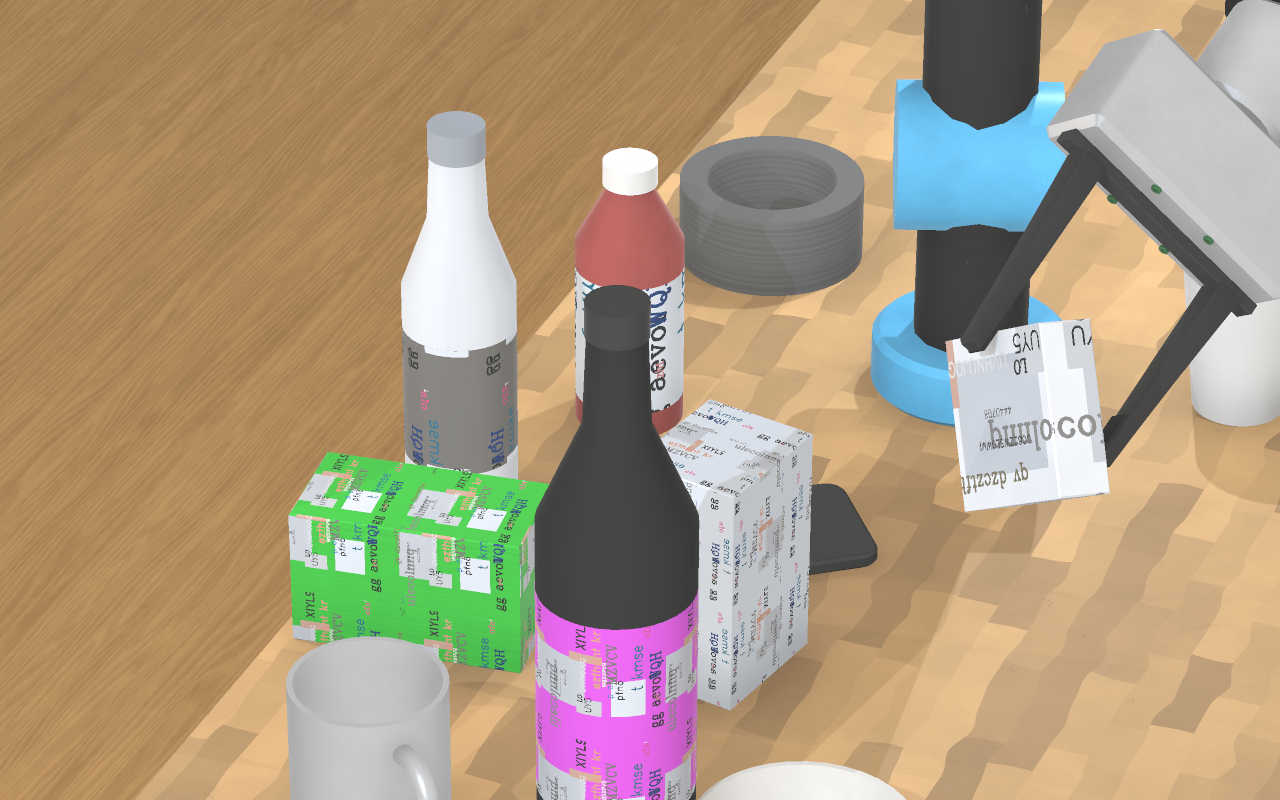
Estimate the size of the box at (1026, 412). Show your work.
Physical size: about 7.5 cm
Opposite edges: (1017, 327), (1037, 502)
Size in the image = sqrt((1037 - 1017)^2 + (502 - 327)^2) = 176 px
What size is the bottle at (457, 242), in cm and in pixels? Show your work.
Physical size: about 19.4 cm
Opposite edges: (456, 111), (460, 470)
Size in the image = sqrt((460 - 456)^2 + (470 - 111)^2) = 359 px
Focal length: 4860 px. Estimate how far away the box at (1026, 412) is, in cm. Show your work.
Distance from the camera = focal length * physical size / size in the image = 4860 * 7.5 / 176 = 207.1 cm
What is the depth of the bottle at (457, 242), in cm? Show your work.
Distance from the camera = focal length * physical size / size in the image = 4860 * 19.4 / 359 = 262.6 cm
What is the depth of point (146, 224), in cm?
448.4
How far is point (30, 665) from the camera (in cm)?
385.6
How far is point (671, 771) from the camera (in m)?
2.275
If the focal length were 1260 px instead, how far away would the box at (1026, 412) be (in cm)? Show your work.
Distance from the camera = focal length * physical size / size in the image = 1260 * 7.5 / 176 = 53.7 cm
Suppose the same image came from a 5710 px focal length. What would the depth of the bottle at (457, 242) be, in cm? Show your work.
Distance from the camera = focal length * physical size / size in the image = 5710 * 19.4 / 359 = 308.6 cm
